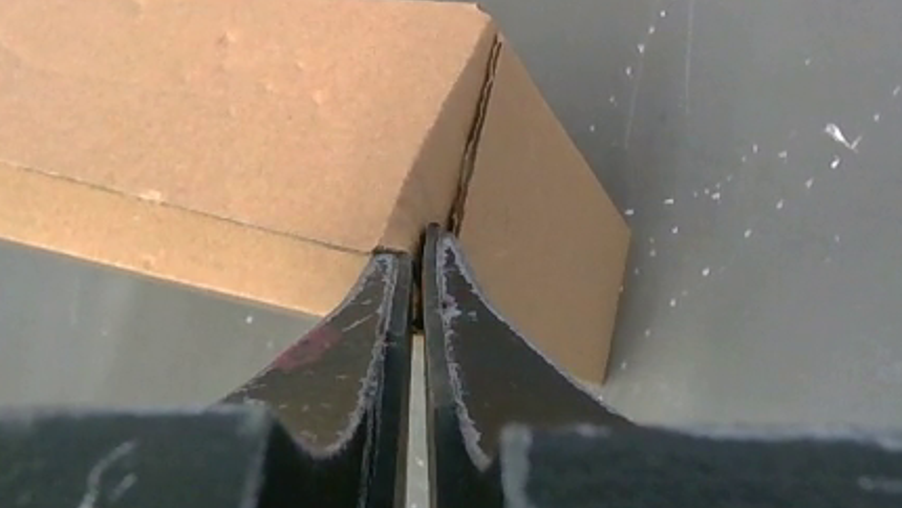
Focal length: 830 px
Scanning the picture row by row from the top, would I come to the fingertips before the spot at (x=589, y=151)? no
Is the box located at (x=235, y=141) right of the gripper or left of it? left
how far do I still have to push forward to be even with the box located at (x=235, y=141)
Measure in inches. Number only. 1.0
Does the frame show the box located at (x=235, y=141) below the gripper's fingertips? no
